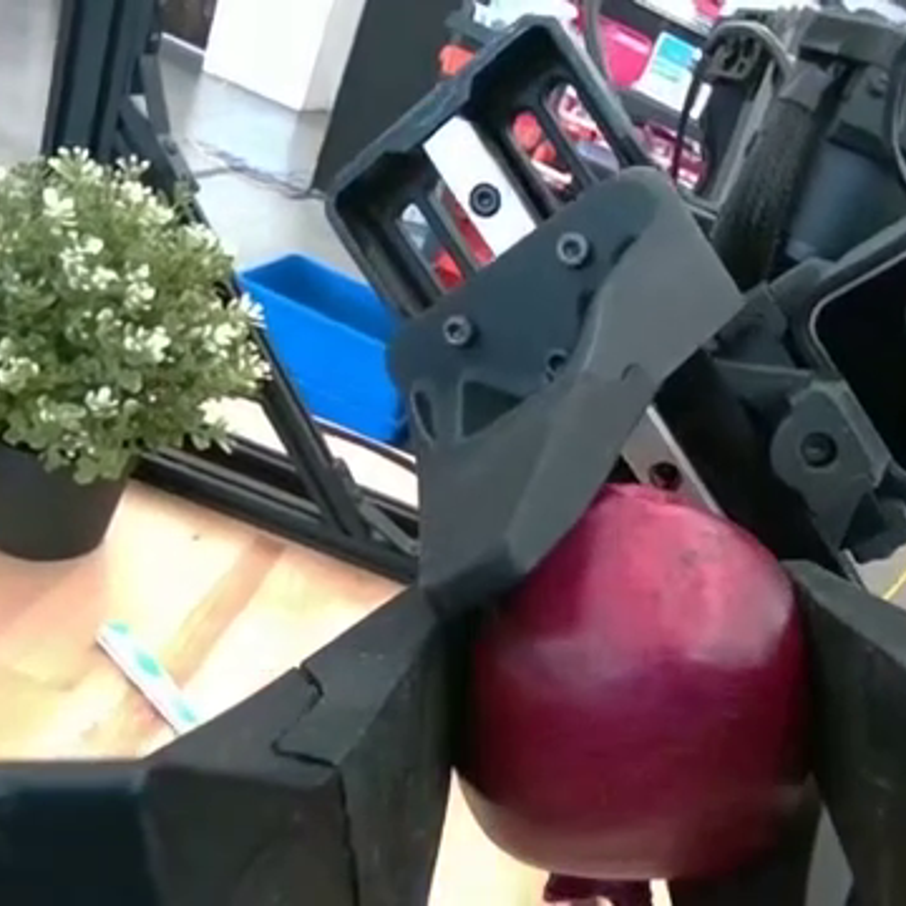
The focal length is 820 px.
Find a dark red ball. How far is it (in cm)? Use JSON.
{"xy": [632, 743], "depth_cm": 8.2}
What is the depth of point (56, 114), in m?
0.445
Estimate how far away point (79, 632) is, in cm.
42.1
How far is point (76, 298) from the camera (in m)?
0.362
